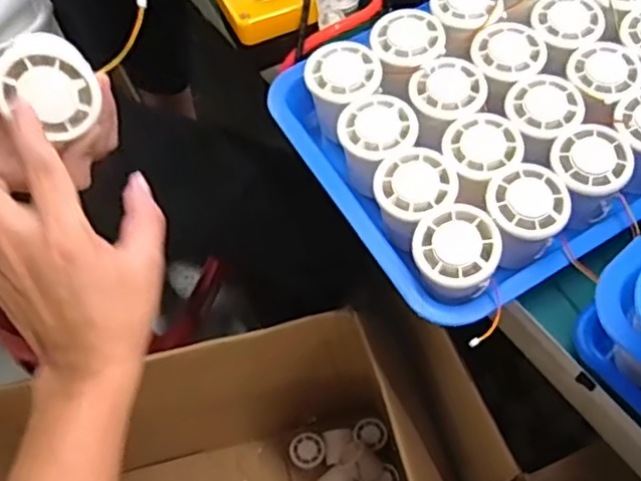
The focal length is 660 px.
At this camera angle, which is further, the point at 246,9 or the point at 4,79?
the point at 246,9

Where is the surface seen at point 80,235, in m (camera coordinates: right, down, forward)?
(-0.130, 0.000, 0.397)

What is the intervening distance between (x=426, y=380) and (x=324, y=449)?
311 mm

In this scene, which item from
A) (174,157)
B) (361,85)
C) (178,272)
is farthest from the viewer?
(178,272)

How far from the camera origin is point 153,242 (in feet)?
1.431

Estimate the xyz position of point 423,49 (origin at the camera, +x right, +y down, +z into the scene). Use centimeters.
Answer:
(8.1, -14.3, 52.1)

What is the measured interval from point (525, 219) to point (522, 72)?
13.1 cm

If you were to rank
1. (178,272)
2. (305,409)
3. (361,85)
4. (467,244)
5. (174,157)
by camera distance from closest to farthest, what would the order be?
(467,244), (361,85), (174,157), (305,409), (178,272)

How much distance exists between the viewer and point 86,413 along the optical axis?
1.261ft

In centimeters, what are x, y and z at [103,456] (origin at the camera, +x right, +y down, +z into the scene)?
(-12.0, 12.3, 38.3)

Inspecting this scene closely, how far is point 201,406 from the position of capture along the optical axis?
44.45 inches

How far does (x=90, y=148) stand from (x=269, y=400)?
2.358ft

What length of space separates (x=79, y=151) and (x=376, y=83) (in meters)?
0.208

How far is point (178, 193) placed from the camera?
0.805 meters

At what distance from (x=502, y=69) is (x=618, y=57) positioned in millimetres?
88

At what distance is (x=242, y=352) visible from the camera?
3.635 ft

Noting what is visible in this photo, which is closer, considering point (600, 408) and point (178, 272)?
point (600, 408)

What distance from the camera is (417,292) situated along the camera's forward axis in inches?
17.51

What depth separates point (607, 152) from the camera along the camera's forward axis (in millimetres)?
443

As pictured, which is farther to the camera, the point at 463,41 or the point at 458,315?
the point at 463,41

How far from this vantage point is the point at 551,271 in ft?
1.453

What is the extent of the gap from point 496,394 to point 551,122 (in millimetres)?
636

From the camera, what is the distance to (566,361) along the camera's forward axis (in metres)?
0.438
